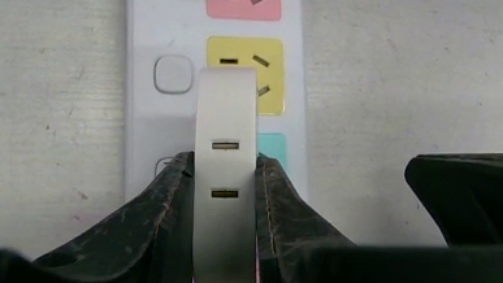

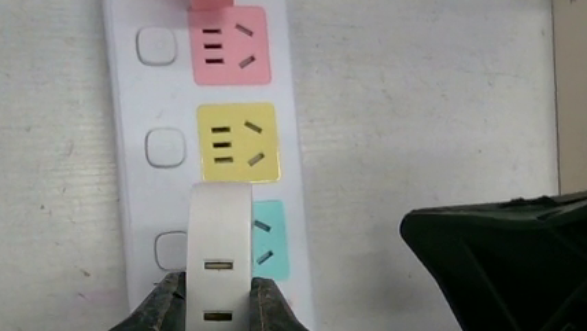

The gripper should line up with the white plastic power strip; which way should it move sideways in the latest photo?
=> left
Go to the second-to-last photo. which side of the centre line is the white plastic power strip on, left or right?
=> left
